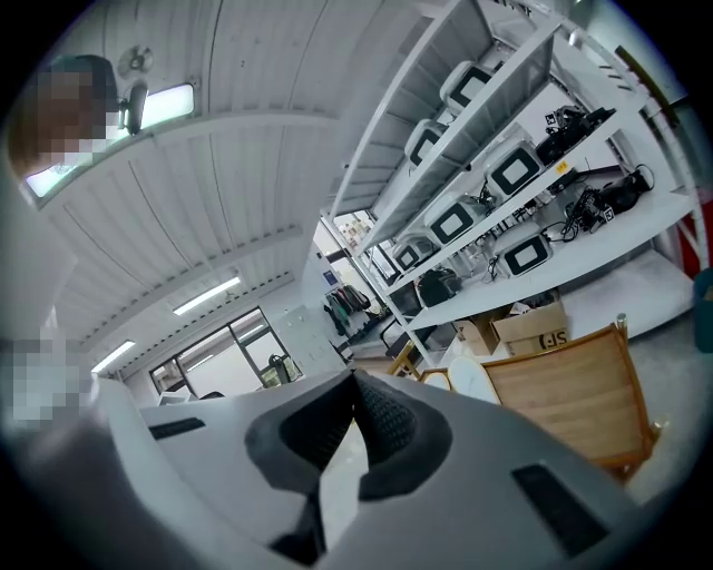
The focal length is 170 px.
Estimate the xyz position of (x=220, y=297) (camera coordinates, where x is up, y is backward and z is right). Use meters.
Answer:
(-0.207, -3.129, -2.934)

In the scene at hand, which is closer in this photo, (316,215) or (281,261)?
(316,215)

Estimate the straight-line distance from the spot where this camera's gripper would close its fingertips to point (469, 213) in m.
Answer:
0.99

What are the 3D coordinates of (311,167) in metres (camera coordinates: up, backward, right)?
(1.593, -1.909, -0.561)

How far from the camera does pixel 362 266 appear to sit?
144.0 cm

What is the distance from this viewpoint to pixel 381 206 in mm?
1694

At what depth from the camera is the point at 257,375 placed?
3439 mm

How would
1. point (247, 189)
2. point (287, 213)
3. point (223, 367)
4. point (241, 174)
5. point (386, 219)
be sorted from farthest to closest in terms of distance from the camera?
1. point (223, 367)
2. point (287, 213)
3. point (247, 189)
4. point (241, 174)
5. point (386, 219)

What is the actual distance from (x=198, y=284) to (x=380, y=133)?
3.34 meters

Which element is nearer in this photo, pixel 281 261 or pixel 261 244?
pixel 261 244

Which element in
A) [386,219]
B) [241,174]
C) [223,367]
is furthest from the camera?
[223,367]

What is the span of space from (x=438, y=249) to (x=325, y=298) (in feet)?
11.83

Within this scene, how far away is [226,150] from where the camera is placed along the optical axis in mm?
1073

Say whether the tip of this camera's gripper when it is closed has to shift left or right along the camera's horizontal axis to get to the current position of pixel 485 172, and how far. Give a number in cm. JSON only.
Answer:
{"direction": "right", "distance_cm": 68.4}

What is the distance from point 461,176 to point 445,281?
88.9cm

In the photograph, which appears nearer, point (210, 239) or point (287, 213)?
point (210, 239)

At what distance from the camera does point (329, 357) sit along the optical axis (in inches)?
145.48

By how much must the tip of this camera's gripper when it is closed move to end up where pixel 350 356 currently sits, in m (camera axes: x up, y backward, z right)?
(-1.678, -3.972, -0.085)

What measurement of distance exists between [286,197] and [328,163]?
771mm

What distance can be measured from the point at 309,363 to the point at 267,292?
205.1cm

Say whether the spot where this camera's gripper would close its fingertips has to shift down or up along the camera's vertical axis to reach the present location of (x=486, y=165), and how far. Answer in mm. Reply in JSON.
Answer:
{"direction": "up", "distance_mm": 685}

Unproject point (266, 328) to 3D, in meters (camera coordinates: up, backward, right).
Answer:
(-1.026, -3.921, -2.197)

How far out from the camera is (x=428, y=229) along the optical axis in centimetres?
96.3

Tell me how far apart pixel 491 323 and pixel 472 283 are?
0.43 m

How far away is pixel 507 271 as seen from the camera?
0.77 m

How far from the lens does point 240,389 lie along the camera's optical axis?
3151 millimetres

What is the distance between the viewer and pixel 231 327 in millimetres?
3549
